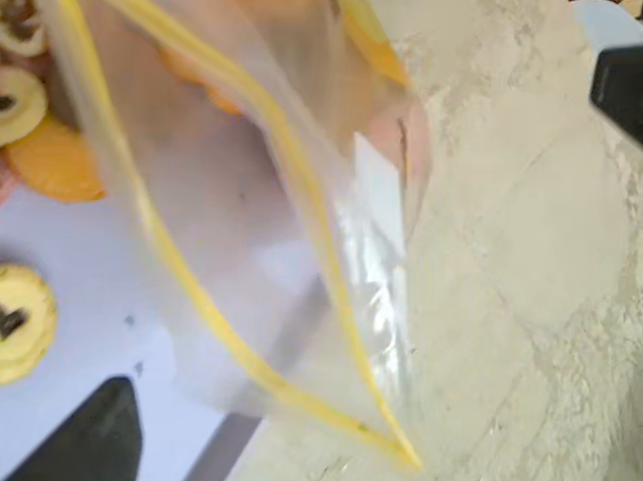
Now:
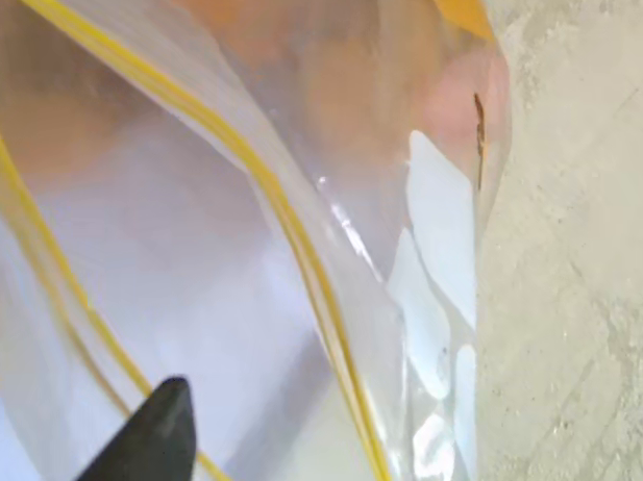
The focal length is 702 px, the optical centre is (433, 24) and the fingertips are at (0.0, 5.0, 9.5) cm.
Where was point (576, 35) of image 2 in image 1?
[489, 104]
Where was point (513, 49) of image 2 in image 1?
[435, 114]
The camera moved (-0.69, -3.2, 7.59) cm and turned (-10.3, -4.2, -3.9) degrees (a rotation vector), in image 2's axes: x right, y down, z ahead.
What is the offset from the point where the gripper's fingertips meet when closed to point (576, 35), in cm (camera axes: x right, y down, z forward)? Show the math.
In image 1: (489, 104)
Lens distortion: small, but non-square pixels can throw off triangulation
Depth by eye ≈ 35.0 cm
Right of the camera = (x - centre x) × depth / focal length = (576 - 433) × 35.0 / 702 = 7.1 cm
Down from the camera = (y - centre y) × depth / focal length = (35 - 24) × 35.0 / 702 = 0.5 cm
Offset = (right, down, depth) - fingertips = (7.1, 0.5, 35.0) - (0.0, 5.0, 9.5) = (7.1, -4.5, 25.5) cm
If I closed now, would that point be between the fingertips? no
